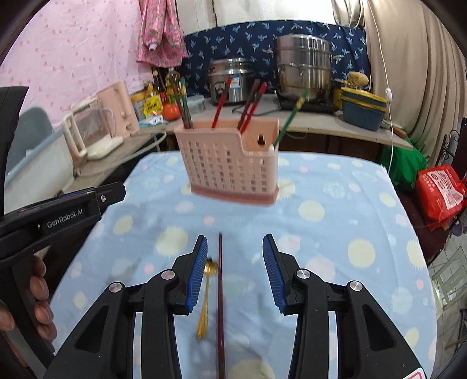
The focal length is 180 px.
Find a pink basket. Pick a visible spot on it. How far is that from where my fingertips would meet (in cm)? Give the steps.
Where the fingertips would meet: pixel (236, 245), depth ≈ 12.9 cm
Pink basket: pixel (231, 166), depth ≈ 31.3 cm
Forward = object depth - fingertip depth = 31.3 - 12.9 = 18.4 cm
Right of the fingertips ≈ -0.8 cm
Down from the fingertips ≈ -8.8 cm
Straight-line distance = √(forward² + right² + down²) = √(18.4² + (-0.8)² + (-8.8)²) = 20.4 cm
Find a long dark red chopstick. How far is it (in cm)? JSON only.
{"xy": [229, 79], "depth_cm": 28.4}
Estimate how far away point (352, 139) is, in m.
0.631
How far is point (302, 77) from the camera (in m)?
0.611
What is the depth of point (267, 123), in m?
0.296
